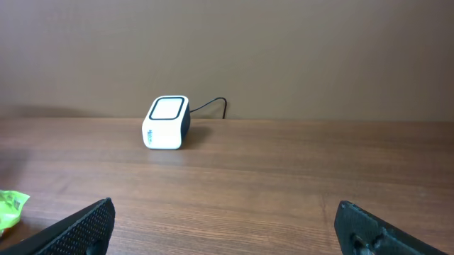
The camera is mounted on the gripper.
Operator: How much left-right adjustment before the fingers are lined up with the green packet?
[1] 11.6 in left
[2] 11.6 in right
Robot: [1]
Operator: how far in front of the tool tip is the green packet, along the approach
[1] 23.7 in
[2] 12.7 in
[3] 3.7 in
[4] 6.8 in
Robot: [4]
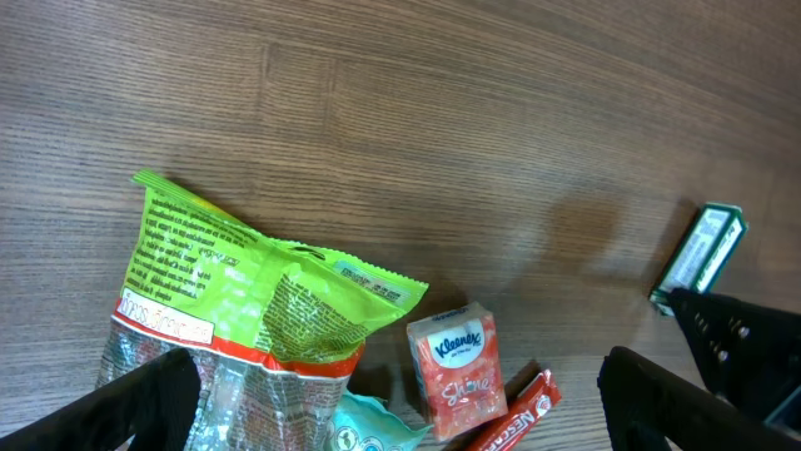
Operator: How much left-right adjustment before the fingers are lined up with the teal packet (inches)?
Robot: 0.8 in left.
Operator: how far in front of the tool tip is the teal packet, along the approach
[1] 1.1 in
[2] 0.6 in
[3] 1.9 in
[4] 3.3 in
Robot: [4]
